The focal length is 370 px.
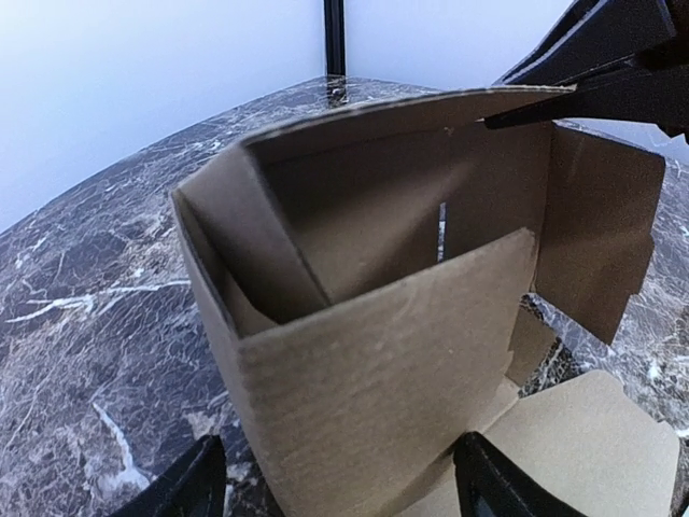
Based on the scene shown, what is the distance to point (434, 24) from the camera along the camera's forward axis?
55.4cm

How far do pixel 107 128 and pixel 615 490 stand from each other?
558 millimetres

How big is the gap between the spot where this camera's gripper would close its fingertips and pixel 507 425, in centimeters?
8.7

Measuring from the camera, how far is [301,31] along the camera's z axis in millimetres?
606

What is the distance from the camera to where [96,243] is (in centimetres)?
25.3

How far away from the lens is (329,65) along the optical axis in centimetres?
70.0

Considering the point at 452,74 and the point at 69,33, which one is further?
the point at 452,74

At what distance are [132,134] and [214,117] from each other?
118 millimetres

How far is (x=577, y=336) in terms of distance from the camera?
0.170 metres

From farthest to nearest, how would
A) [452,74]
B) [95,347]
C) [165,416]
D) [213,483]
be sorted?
1. [452,74]
2. [95,347]
3. [165,416]
4. [213,483]

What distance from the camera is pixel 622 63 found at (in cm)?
7.3

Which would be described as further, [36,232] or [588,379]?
[36,232]

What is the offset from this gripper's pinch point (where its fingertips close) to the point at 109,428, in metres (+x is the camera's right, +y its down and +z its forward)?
(-0.109, 0.025, 0.047)

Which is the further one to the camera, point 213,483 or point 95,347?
point 95,347

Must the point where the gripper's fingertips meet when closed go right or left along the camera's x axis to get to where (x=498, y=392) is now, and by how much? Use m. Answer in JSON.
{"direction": "right", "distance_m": 0.072}

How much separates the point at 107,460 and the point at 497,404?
17.7cm

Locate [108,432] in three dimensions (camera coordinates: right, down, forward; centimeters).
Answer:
(-10.6, 8.1, 13.8)

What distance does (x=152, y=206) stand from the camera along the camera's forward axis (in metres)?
0.292

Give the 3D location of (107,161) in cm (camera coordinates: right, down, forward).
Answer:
(-28.9, -12.5, 39.6)

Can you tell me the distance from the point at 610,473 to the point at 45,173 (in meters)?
0.544

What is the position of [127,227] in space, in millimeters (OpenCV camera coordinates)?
(-170, -26, 269)

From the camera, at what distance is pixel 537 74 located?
0.095 metres

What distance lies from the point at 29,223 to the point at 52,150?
99 mm

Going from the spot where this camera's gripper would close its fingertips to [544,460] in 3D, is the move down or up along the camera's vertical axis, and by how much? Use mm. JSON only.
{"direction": "down", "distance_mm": 30}

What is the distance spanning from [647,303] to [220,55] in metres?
0.594

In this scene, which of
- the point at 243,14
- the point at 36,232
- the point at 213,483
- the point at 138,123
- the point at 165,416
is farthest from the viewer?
the point at 243,14

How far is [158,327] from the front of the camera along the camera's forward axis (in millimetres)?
188
